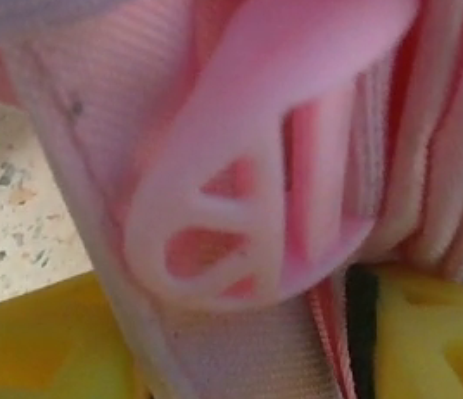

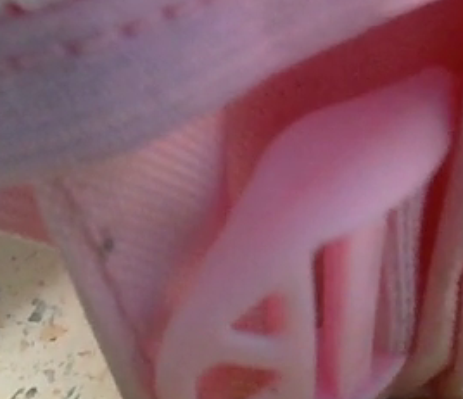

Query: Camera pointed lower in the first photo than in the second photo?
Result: yes
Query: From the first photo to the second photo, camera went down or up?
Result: up
